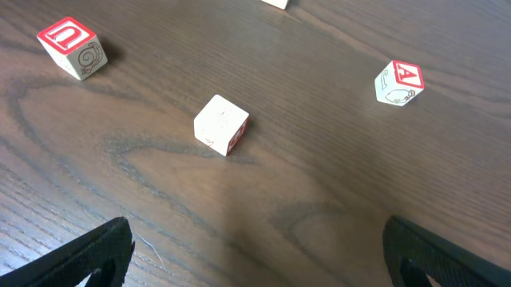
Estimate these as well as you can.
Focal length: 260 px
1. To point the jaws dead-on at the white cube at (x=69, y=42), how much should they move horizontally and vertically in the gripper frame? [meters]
You'd move 0.140 m to the left and 0.059 m up.
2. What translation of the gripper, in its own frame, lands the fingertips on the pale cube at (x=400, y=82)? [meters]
In the gripper's own frame, the offset from the fingertips to the pale cube at (x=400, y=82) is 0.136 m to the right, 0.023 m up and 0.170 m forward.
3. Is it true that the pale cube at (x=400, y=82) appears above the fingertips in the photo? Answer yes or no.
Yes.
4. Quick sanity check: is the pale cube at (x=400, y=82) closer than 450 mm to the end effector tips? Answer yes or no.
yes
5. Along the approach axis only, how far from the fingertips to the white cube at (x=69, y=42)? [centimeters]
That'd be 13.5 cm.
